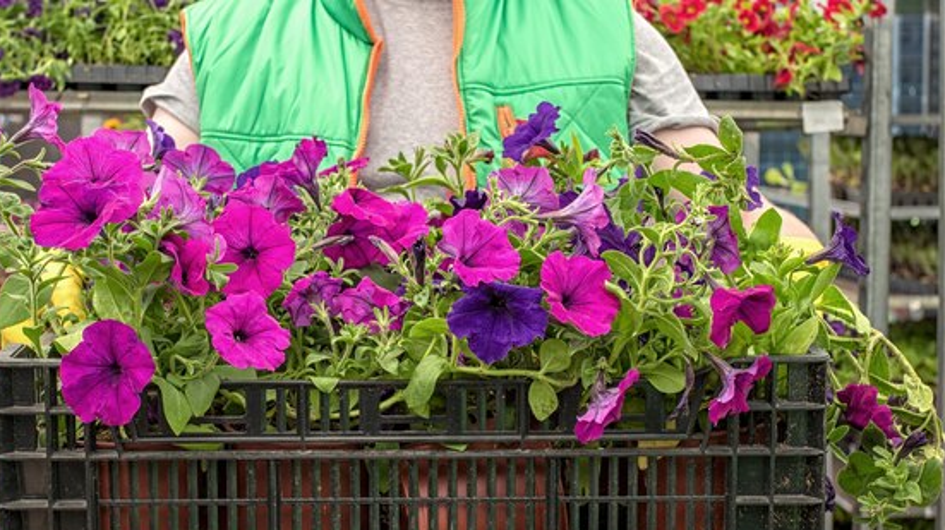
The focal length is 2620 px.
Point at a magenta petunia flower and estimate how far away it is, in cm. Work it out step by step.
Pixel: (107, 373)
Edges: (91, 421), (120, 323)
Apparent span = √((120 − 91)² + (421 − 323)²) = 102 px
Actual span ≈ 7.0 cm
Depth = focal length × actual span / apparent span = 2620 × 7.0 / 102 = 179.8 cm
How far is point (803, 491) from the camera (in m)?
1.89
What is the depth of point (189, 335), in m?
1.88
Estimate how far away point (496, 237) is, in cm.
185.6
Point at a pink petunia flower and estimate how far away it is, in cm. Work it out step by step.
Pixel: (580, 292)
Edges: (549, 254), (607, 331)
Apparent span = √((607 − 549)² + (331 − 254)²) = 96 px
Actual span ≈ 6.8 cm
Depth = focal length × actual span / apparent span = 2620 × 6.8 / 96 = 185.6 cm
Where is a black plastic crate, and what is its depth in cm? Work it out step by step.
Pixel: (412, 503)
Edges: (0, 503), (824, 496)
Apparent span = √((824 − 0)² + (503 − 496)²) = 824 px
Actual span ≈ 59.2 cm
Depth = focal length × actual span / apparent span = 2620 × 59.2 / 824 = 188.2 cm
